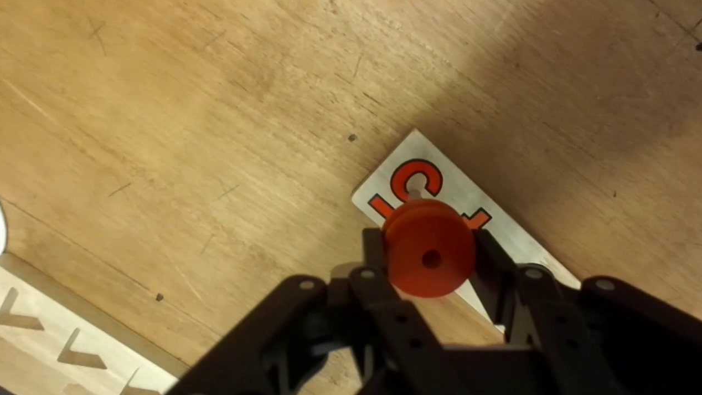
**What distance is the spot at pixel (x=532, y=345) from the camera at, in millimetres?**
approximately 98 millimetres

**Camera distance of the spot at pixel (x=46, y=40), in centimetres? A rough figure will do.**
approximately 23 centimetres

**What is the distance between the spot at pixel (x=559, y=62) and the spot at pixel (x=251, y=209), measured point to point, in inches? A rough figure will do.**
approximately 7 inches

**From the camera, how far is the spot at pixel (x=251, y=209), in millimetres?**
approximately 246 millimetres

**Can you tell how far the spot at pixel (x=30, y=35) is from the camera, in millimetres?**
approximately 226 millimetres

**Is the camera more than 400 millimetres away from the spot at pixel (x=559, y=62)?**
nope

